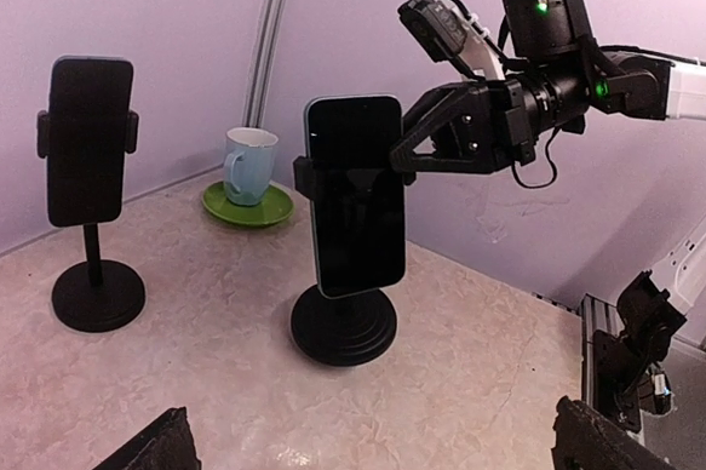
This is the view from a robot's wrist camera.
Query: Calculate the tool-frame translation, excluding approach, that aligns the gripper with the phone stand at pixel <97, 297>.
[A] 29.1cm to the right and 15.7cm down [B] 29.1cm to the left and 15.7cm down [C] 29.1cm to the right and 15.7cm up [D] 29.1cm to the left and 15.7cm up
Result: B
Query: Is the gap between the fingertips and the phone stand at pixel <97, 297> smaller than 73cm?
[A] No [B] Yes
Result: B
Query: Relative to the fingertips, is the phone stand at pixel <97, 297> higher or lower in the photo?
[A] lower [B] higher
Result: B
